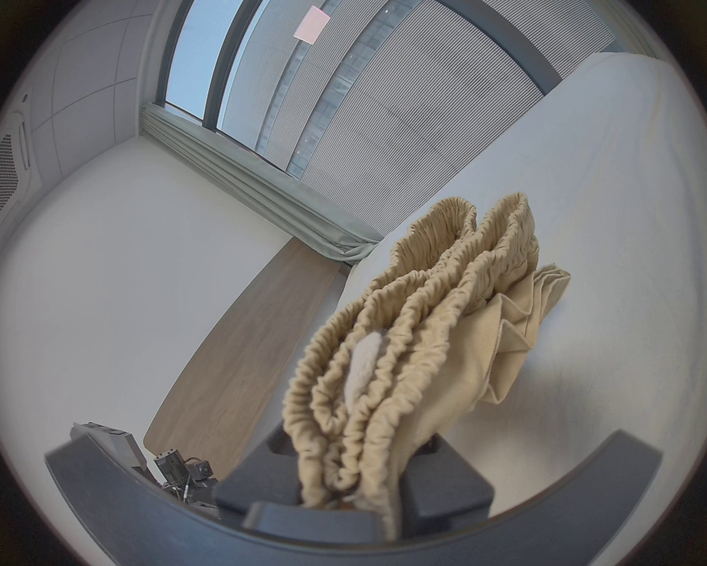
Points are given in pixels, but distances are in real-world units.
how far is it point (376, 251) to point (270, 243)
The distance is about 680 millimeters.
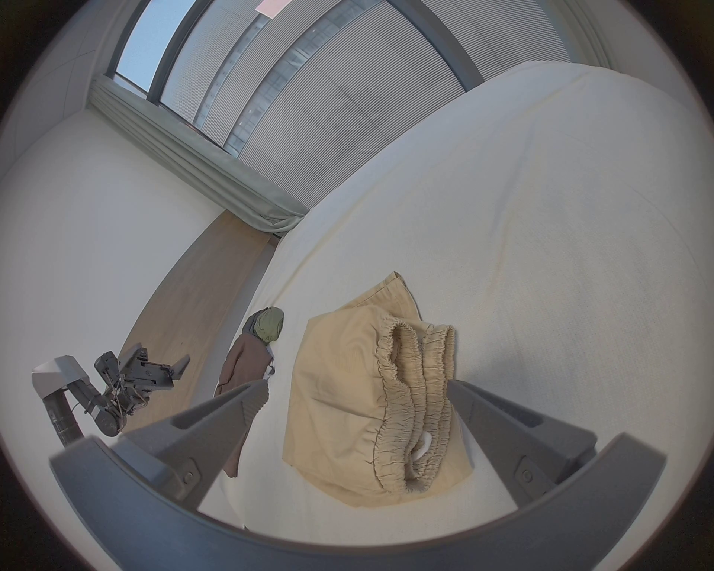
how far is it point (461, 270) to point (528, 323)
The distance is about 99 millimeters.
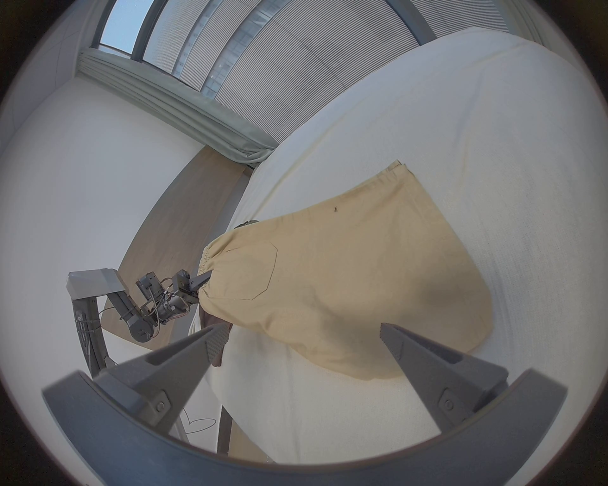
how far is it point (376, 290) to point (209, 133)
The distance is about 1439 millimeters.
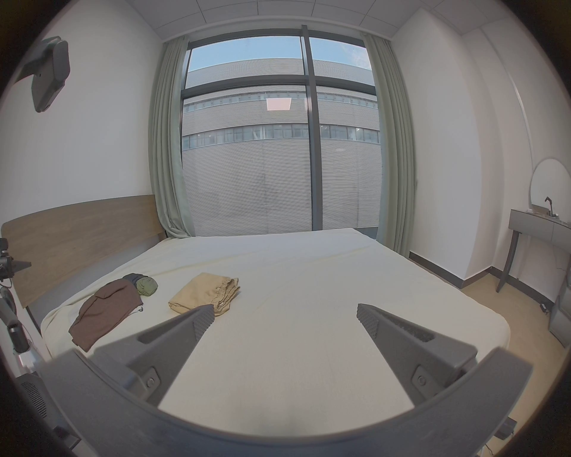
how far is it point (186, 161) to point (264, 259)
The distance is about 1353 millimeters.
